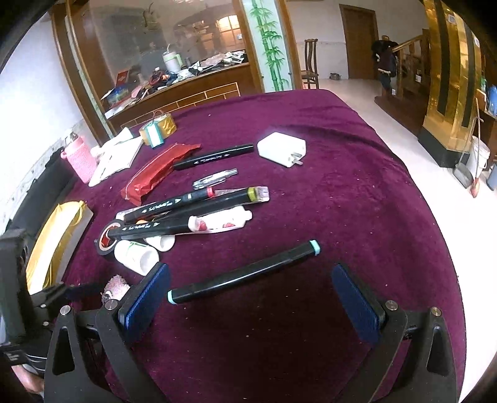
the white plug tip-to-tip length - 7.2 centimeters
